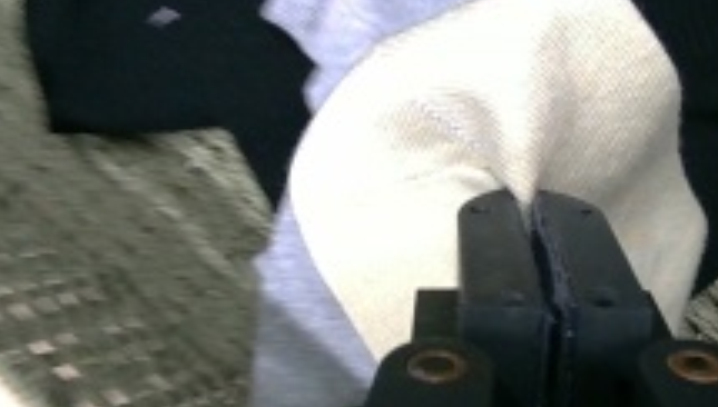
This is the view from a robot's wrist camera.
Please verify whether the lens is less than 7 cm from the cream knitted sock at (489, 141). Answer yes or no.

No

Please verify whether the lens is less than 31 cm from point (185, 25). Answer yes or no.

Yes

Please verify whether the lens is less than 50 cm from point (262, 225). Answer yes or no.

Yes

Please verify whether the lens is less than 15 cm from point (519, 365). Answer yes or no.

Yes

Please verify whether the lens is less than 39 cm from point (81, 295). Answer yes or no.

Yes

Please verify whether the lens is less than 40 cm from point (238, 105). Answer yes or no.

Yes

